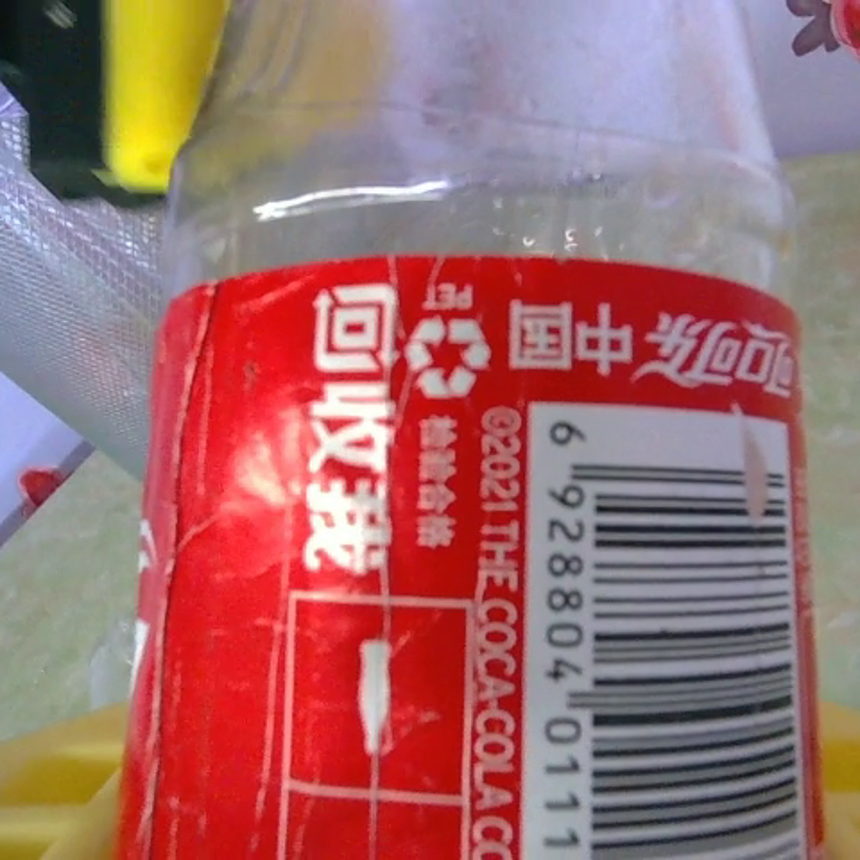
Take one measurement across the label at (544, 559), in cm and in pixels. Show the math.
Physical size ≈ 5.5 cm
Edges: (142, 559), (808, 559)
Apparent size = 808 - 142 = 666 px
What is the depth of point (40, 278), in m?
0.321
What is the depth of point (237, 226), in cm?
5.9
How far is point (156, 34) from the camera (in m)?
0.116
